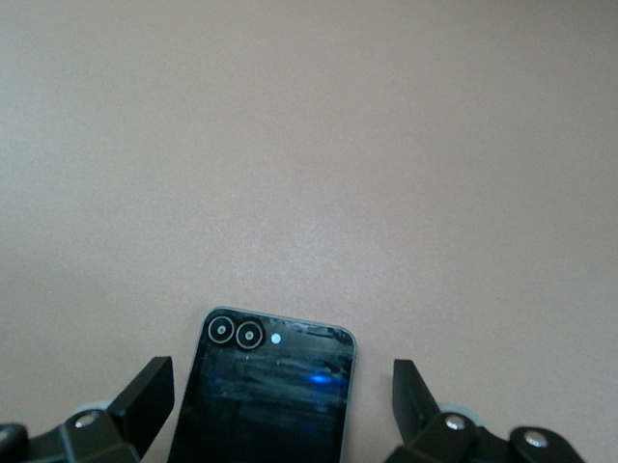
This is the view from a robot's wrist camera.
To face the small black phone at (262, 395) head-on, the arm should shift in its camera frame down.
The left/right gap between the gripper fingers and the small black phone at (262, 395) measures one centimetre to the left.
